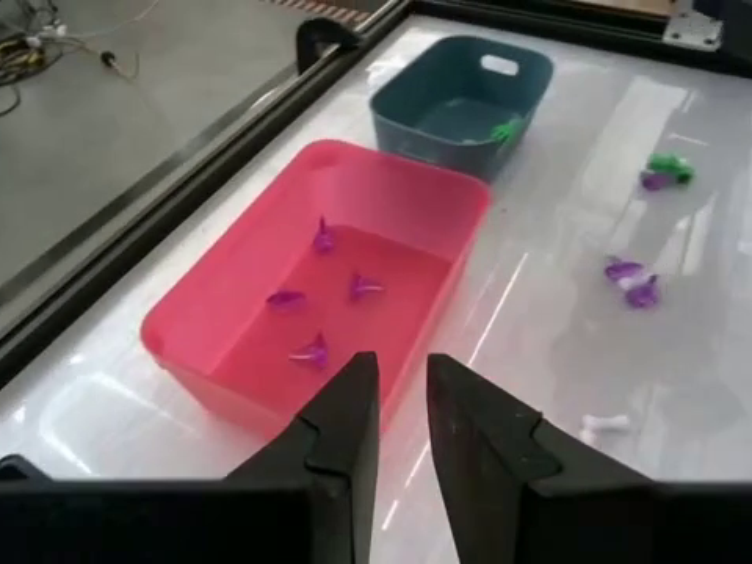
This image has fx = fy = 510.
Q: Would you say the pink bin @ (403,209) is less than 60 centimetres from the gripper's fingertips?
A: Yes.
